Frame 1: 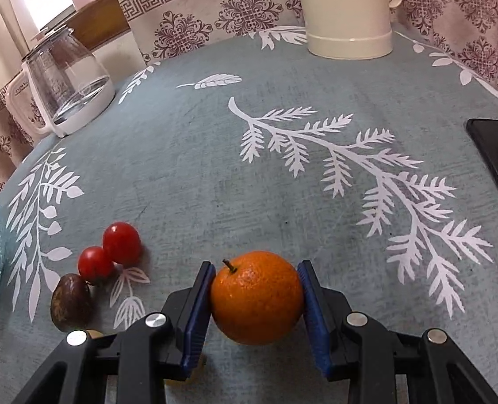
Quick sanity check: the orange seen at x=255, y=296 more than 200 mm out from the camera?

no

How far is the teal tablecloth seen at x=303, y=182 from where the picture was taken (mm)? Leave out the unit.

178

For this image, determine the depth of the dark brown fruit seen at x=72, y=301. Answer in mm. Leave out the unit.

141

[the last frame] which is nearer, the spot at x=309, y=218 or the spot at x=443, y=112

spot at x=309, y=218

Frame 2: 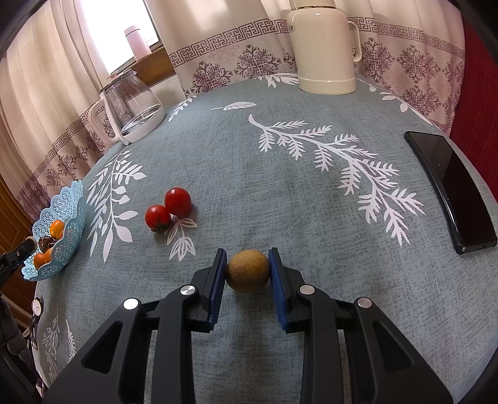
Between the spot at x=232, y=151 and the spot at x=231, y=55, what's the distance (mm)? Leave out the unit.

449

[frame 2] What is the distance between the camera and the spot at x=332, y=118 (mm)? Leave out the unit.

229

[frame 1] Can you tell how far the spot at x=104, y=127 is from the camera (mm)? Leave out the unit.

353

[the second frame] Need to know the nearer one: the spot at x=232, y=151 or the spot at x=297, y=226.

spot at x=297, y=226

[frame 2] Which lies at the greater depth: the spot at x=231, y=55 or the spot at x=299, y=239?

spot at x=231, y=55

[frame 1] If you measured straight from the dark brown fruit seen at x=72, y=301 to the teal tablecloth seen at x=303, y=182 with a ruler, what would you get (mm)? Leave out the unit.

174

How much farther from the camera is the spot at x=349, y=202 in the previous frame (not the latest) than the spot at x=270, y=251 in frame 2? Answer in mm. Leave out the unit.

39

